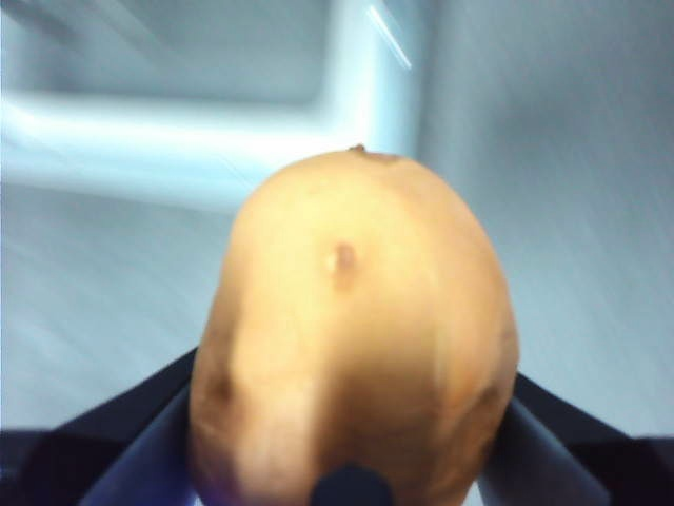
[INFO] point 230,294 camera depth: 8.3cm
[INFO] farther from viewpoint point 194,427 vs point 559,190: point 559,190
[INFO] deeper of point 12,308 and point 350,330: point 12,308
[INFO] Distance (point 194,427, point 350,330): 3.7cm
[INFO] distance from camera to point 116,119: 34.0cm
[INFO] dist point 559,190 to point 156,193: 26.0cm
